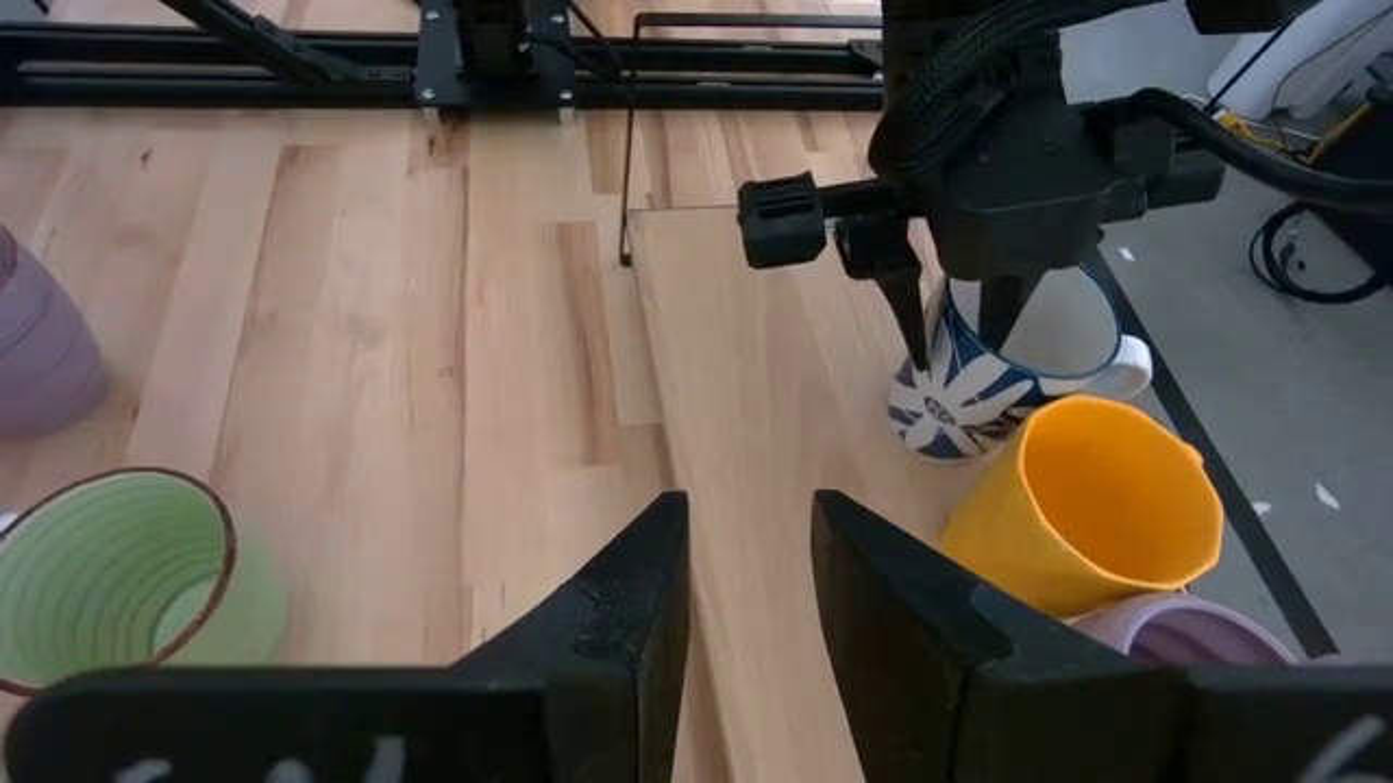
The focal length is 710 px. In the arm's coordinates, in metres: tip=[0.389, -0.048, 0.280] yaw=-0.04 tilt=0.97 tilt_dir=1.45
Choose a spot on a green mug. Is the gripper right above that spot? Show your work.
Green mug: at (138, 586)
Going straight down, the gripper lands at: (643, 768)
Offset right in the picture ≈ -0.238 m
Offset up in the picture ≈ 0.064 m
Picture right, in the arm's axes = (cos(yaw), sin(yaw)) = (cos(-0.04), sin(-0.04)) = (0.999, -0.040)
Picture up, in the arm's axes = (-sin(yaw), cos(yaw)) = (0.040, 0.999)
Move = offset right × picture right + offset up × picture up = -0.238 × (0.999, -0.040) + 0.064 × (0.040, 0.999) = (-0.235, 0.073) m
New position = tip + move = (0.389, -0.048) + (-0.235, 0.073) = (0.154, 0.025) m
Distance to move = √((-0.235)² + 0.073²) = 0.246 m
Lined up (within 0.02 m)? 0.246 ≥ 0.02, so no
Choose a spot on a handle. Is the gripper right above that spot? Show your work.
Handle: at (1124, 379)
Going straight down, the gripper lands at: (643, 768)
Offset right in the picture ≈ 0.209 m
Offset up in the picture ≈ 0.149 m
Picture right, in the arm's axes = (cos(yaw), sin(yaw)) = (cos(-0.04), sin(-0.04)) = (0.999, -0.040)
Picture up, in the arm's axes = (-sin(yaw), cos(yaw)) = (0.040, 0.999)
Move = offset right × picture right + offset up × picture up = 0.209 × (0.999, -0.040) + 0.149 × (0.040, 0.999) = (0.215, 0.140) m
New position = tip + move = (0.389, -0.048) + (0.215, 0.140) = (0.604, 0.092) m
Distance to move = √(0.215² + 0.140²) = 0.257 m
Lined up (within 0.02 m)? 0.257 ≥ 0.02, so no
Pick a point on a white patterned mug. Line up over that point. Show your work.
White patterned mug: at (960, 403)
Going straight down, the gripper lands at: (643, 768)
Offset right in the picture ≈ 0.142 m
Offset up in the picture ≈ 0.149 m
Picture right, in the arm's axes = (cos(yaw), sin(yaw)) = (cos(-0.04), sin(-0.04)) = (0.999, -0.040)
Picture up, in the arm's axes = (-sin(yaw), cos(yaw)) = (0.040, 0.999)
Move = offset right × picture right + offset up × picture up = 0.142 × (0.999, -0.040) + 0.149 × (0.040, 0.999) = (0.148, 0.143) m
New position = tip + move = (0.389, -0.048) + (0.148, 0.143) = (0.537, 0.095) m
Distance to move = √(0.148² + 0.143²) = 0.206 m
Lined up to begin with (within 0.02 m)? 0.206 ≥ 0.02, so no
